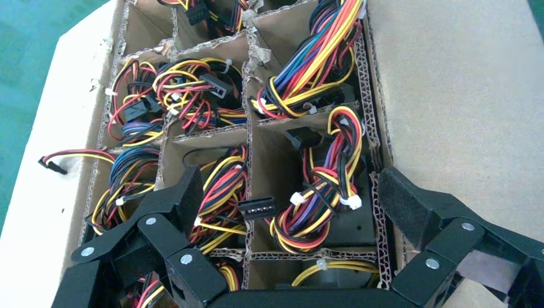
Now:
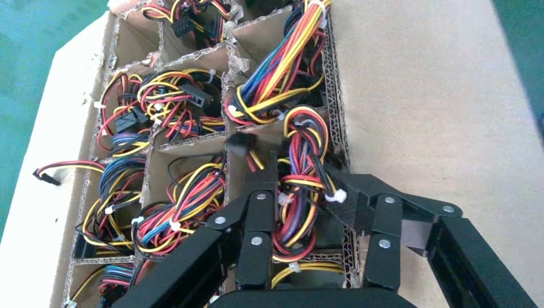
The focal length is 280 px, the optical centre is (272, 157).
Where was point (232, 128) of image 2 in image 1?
[254, 121]
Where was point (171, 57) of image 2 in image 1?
[185, 45]
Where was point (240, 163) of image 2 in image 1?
[262, 158]
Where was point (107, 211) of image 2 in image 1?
[118, 202]
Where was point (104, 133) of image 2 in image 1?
[114, 122]
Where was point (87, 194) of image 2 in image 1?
[95, 184]
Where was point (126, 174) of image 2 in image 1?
[137, 164]
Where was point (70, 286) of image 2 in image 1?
hidden
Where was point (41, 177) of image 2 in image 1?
[47, 165]
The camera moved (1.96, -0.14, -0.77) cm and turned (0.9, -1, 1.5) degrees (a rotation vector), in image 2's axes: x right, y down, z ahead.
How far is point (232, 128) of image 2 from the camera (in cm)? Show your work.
Match in image 1: (254, 121)
Lens distortion: small
Without the rotation = (254, 121) rotated by (-0.9, 1, -1.5) degrees = (258, 126)
Parallax in x = 258 - 232 = 26 px
Pixels from centre = 258 - 272 = -14 px
Depth = (focal length × move right - pixels from centre × move ahead) / parallax = (280 × 1.96 - (-14) × (-0.77)) / 26 = (548.8 - 10.78) / 26 = 538.02 / 26 = 20.7 cm
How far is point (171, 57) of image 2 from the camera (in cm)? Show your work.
Match in image 1: (185, 45)
Lens distortion: small
Without the rotation = (185, 45) rotated by (-0.9, 1, -1.5) degrees = (188, 53)
Parallax in x = 188 - 171 = 17 px
Pixels from centre = 188 - 272 = -84 px
Depth = (focal length × move right - pixels from centre × move ahead) / parallax = (280 × 1.96 - (-84) × (-0.77)) / 17 = (548.8 - 64.68) / 17 = 484.12 / 17 = 28.5 cm
